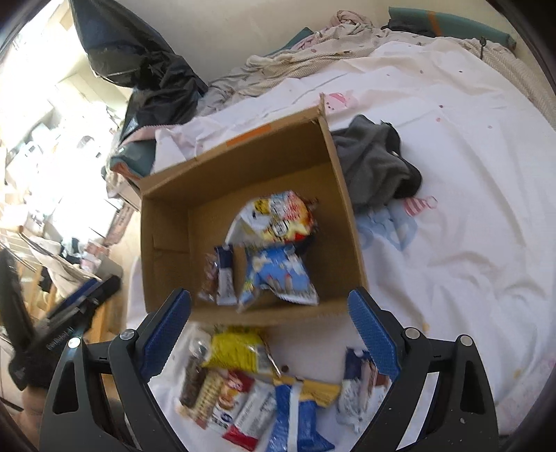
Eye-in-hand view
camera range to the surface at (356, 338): 8.0 inches
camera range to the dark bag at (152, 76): 27.9 inches
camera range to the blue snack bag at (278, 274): 8.7 inches
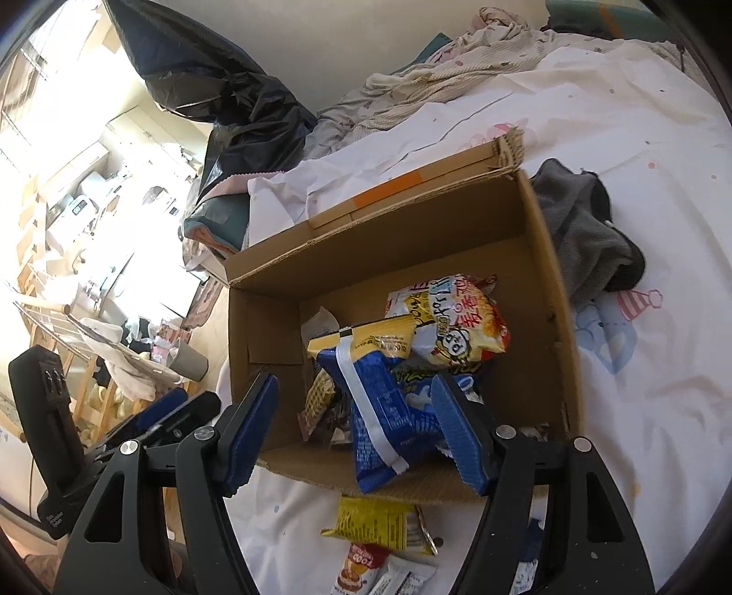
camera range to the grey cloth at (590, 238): 6.7 inches
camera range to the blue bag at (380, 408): 5.9 inches
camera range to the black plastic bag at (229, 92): 28.0 inches
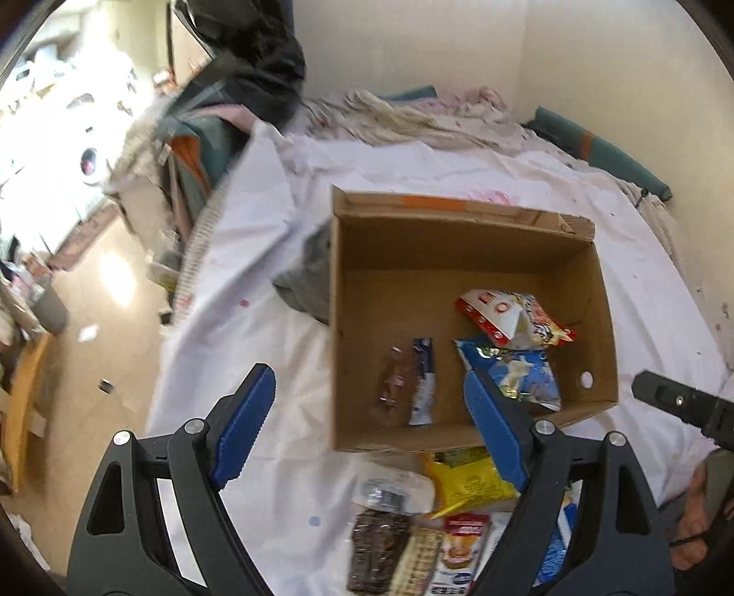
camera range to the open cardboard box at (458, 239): 10.1 inches
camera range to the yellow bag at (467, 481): 7.1 inches
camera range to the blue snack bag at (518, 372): 9.0 inches
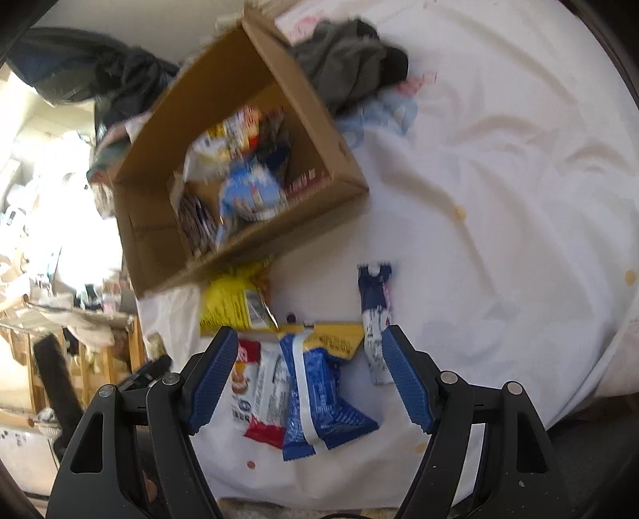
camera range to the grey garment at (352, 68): 7.7 inches
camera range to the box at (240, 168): 8.1 inches
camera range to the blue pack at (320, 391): 5.8 inches
